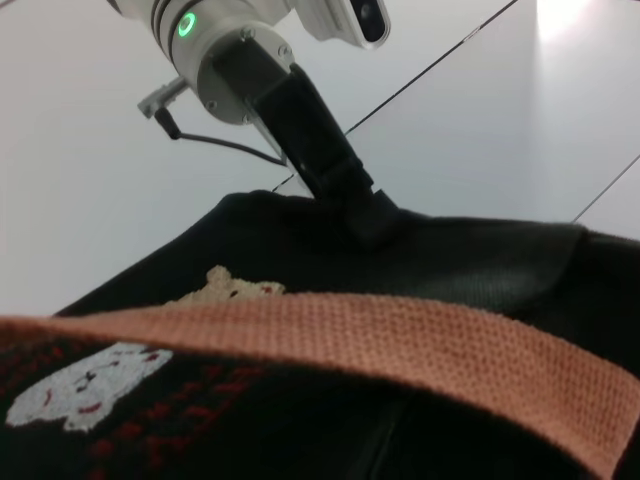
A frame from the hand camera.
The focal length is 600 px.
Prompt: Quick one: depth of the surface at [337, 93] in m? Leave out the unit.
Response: 0.889

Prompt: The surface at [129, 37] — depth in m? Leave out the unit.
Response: 0.733

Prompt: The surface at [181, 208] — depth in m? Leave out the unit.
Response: 0.870

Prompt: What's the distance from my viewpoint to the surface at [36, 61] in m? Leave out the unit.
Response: 0.690

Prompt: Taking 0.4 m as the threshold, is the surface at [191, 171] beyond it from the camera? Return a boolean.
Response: true

